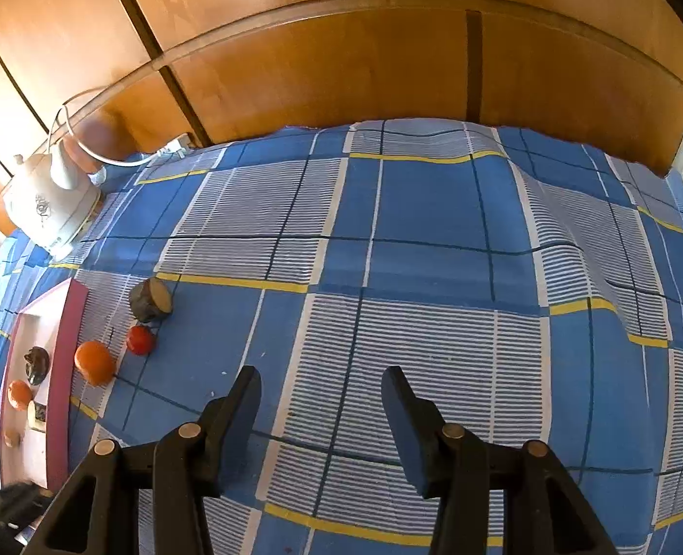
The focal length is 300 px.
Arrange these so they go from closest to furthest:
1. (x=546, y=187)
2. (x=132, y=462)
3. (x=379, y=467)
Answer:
1. (x=132, y=462)
2. (x=379, y=467)
3. (x=546, y=187)

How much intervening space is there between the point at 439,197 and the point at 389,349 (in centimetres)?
14.2

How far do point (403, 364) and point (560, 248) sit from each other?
5.72 inches

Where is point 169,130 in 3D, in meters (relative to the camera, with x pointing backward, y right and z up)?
(-0.381, -0.271, 0.242)

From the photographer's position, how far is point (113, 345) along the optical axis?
0.225 m

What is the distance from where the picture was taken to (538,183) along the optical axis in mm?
233

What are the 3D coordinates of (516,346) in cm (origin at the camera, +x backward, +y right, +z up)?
(-17.2, 11.8, -4.4)

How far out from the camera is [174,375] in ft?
0.660

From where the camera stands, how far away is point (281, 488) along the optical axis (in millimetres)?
147

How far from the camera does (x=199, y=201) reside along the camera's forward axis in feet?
1.017

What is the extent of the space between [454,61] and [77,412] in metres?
0.549

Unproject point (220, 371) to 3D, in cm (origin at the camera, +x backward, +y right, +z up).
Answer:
(-19.8, -8.8, -6.8)

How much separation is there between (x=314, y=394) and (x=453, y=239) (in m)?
0.153

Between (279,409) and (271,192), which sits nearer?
(279,409)

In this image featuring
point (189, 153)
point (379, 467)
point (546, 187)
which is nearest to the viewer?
point (379, 467)

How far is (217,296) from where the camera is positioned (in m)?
0.234

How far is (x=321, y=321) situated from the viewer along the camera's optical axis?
20.7 centimetres

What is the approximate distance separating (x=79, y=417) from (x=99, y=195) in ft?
1.248

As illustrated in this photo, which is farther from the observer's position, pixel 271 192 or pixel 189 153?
pixel 189 153

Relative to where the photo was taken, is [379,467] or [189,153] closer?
[379,467]

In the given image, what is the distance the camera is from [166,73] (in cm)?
29.5

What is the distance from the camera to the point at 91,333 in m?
0.238
